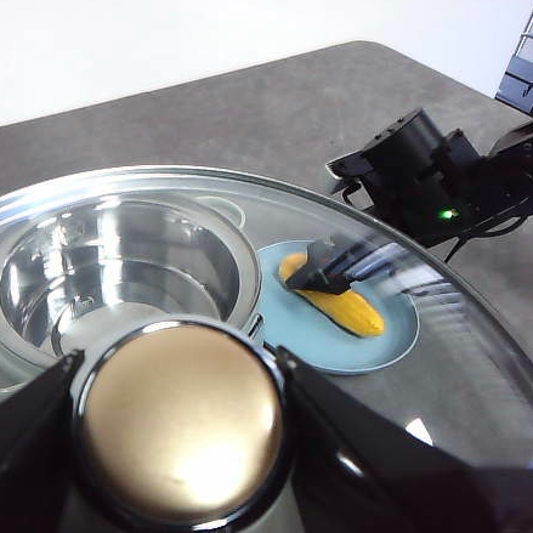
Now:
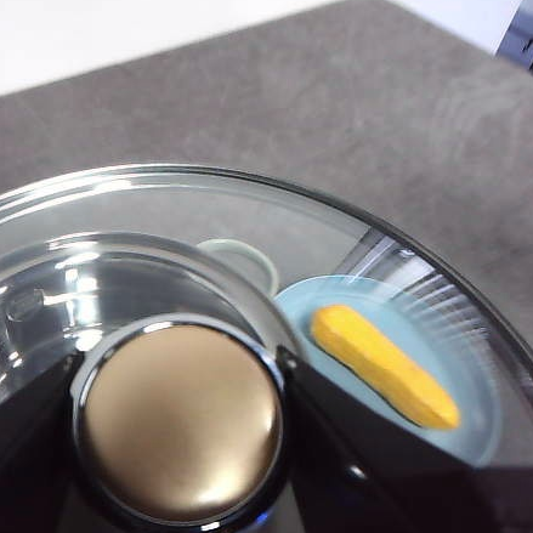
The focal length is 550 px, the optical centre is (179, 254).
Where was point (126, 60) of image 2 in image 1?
[155, 89]
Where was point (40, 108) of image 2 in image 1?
[85, 123]
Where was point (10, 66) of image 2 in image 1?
[63, 90]
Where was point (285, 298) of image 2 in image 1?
[264, 251]
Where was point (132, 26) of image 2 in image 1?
[160, 62]
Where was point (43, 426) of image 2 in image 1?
on the gripper
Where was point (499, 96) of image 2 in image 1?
[466, 118]
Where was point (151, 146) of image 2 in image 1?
[170, 150]
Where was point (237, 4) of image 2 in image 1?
[247, 46]
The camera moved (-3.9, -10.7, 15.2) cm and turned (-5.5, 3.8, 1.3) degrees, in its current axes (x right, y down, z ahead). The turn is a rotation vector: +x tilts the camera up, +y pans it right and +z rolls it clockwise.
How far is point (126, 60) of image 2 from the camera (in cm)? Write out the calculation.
In image 1: (155, 89)
Lens distortion: small
With the camera's turn undone = (155, 89) rotated by (5.5, -3.8, -1.3) degrees = (112, 29)
Parallax in y = 29 - 60 = -31 px
Pixels from centre = 29 - 254 = -225 px
Depth = (focal length * move down - pixels from centre * move ahead) / parallax = (550 * (-10.7) - (-225) * 15.2) / (-31) = (-5885 - (-3420)) / (-31) = -2465 / (-31) = 79.5 cm
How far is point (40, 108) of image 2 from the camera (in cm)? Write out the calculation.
In image 1: (85, 123)
Lens distortion: small
With the camera's turn undone = (85, 123) rotated by (5.5, -3.8, -1.3) degrees = (40, 66)
Parallax in y = 66 - 108 = -42 px
Pixels from centre = 66 - 254 = -188 px
Depth = (focal length * move down - pixels from centre * move ahead) / parallax = (550 * (-10.7) - (-188) * 15.2) / (-42) = (-5885 - (-2857.6)) / (-42) = -3027.4 / (-42) = 72.1 cm
